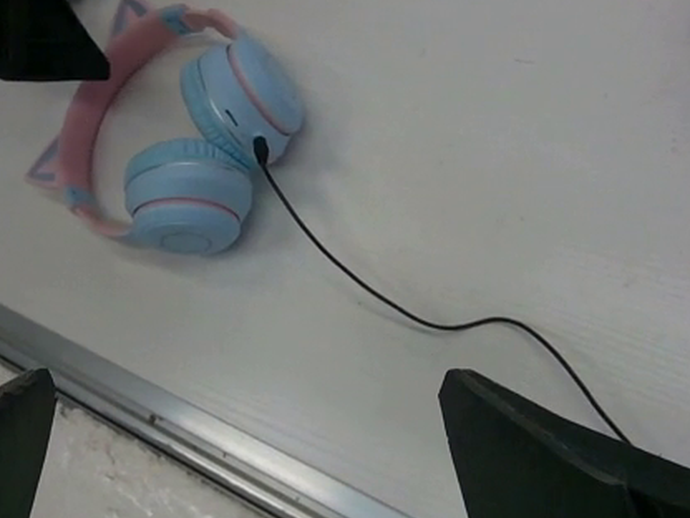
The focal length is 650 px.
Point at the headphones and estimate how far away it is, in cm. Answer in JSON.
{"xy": [188, 186], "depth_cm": 38.7}
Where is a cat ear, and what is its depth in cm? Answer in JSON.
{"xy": [133, 7], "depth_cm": 51.9}
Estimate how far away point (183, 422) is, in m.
0.43
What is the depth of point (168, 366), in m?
0.45
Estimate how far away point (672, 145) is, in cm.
34.0
